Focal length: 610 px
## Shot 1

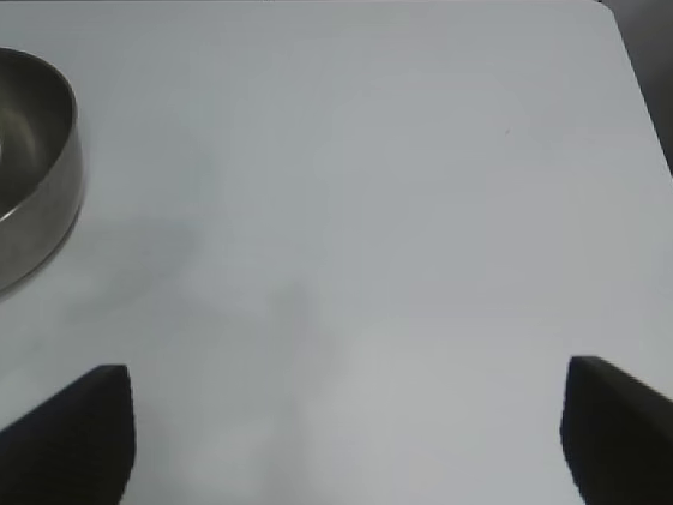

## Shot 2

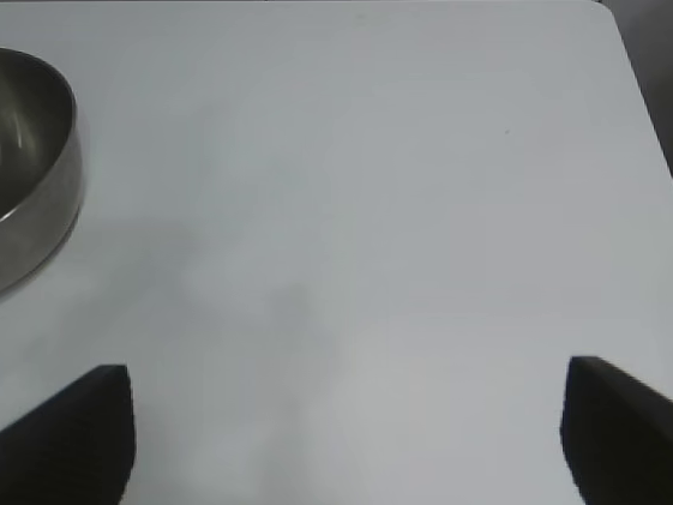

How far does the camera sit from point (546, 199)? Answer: approximately 0.467 m
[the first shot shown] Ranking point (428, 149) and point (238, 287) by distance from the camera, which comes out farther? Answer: point (428, 149)
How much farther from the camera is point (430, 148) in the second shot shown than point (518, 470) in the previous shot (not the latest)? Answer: 0.172 m
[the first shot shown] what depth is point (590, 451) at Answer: approximately 0.111 m
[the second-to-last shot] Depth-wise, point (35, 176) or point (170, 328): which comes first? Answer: point (170, 328)
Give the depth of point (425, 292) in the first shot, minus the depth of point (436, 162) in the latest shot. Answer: -0.084 m
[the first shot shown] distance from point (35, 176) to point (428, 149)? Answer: approximately 0.307 m
